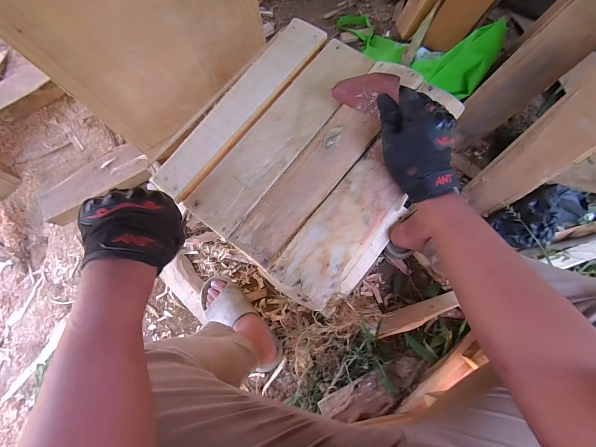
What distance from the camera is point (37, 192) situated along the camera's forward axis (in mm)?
1001

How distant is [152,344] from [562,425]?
1.487 feet

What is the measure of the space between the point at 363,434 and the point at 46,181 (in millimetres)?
1233

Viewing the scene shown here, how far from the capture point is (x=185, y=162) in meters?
0.463

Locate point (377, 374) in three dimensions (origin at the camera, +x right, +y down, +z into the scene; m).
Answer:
(0.198, 0.378, 0.692)

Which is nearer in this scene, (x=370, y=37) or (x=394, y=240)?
(x=394, y=240)

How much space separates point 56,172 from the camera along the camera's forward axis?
3.229 ft

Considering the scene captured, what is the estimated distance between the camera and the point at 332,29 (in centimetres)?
106.6

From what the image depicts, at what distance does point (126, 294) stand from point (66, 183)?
848 millimetres

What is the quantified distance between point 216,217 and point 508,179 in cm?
77.2

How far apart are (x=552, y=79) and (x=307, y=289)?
868 mm

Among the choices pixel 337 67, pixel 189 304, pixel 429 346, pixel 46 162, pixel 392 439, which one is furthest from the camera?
pixel 46 162

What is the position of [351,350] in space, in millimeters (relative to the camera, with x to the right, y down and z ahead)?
(139, 328, 718)

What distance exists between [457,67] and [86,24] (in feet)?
2.907

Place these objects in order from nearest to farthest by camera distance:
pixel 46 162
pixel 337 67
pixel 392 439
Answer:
pixel 392 439, pixel 337 67, pixel 46 162

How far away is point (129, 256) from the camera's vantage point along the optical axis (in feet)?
0.822

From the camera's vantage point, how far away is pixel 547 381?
0.252 m

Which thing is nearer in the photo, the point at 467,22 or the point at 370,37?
the point at 467,22

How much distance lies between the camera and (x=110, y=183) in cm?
85.4

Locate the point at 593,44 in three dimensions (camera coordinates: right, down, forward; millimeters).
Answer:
(664, -404, 623)

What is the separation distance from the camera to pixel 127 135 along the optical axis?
723 millimetres

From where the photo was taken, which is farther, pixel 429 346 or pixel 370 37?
pixel 370 37

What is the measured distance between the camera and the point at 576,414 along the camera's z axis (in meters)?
0.231
